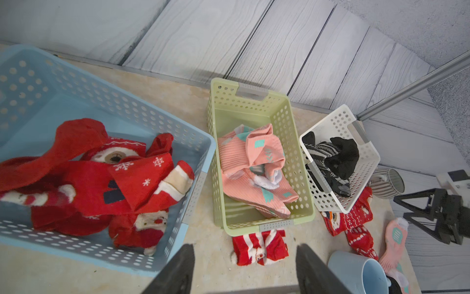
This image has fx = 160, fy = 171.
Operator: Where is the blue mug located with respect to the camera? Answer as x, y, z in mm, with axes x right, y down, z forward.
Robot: [257, 236, 359]
